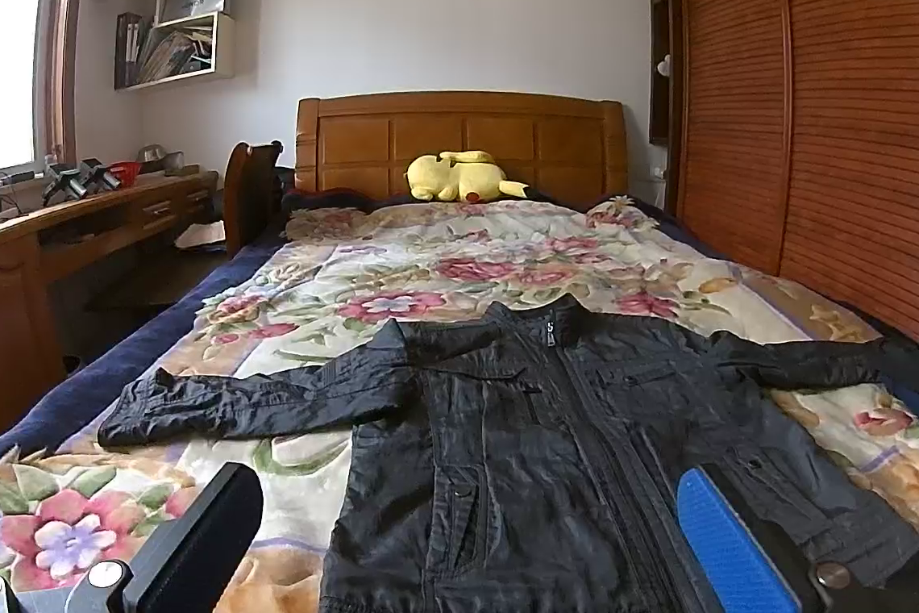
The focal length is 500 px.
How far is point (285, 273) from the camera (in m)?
1.18
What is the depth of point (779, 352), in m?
0.69
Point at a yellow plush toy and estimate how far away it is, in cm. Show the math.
Location: (461, 177)
Edges: (406, 176), (505, 176)
Span in pixels = 505 − 406 = 99 px
Actual span ≈ 37.9 cm
Distance from the camera = focal length × actual span ÷ span in pixels = 500 × 37.9 ÷ 99 = 191.4 cm
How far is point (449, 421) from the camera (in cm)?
55.8
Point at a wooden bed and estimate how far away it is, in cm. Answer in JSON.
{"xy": [457, 128], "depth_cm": 198.1}
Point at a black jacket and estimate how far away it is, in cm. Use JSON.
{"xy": [546, 499], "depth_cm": 41.0}
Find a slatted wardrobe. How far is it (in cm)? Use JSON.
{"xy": [844, 112], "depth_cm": 84.2}
